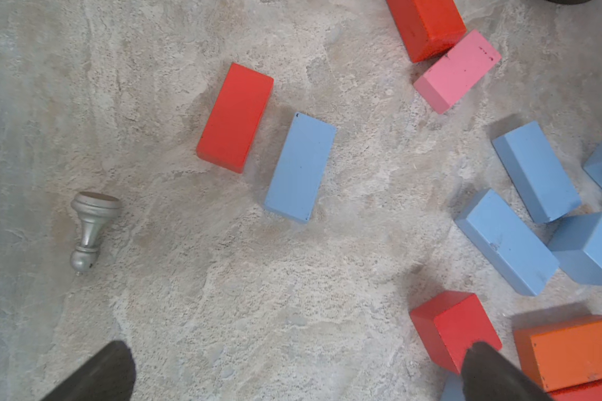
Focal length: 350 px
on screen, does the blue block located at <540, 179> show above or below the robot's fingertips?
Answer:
above
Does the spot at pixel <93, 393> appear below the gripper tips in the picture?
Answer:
yes
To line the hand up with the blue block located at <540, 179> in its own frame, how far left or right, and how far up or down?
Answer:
6.0 inches right; 1.1 inches down
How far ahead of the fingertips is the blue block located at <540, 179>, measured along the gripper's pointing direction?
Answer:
5.2 inches
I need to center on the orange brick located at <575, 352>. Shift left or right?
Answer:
right
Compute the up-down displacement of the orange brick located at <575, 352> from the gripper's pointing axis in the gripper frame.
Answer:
3.9 inches down
